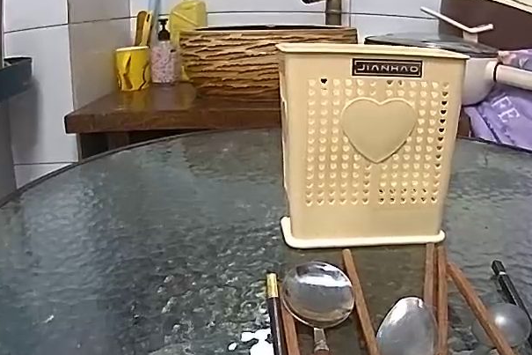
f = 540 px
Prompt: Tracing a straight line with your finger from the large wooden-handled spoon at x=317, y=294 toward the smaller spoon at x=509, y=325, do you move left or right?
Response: Right

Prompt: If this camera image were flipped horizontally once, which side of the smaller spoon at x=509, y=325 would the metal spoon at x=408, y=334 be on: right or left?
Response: Right

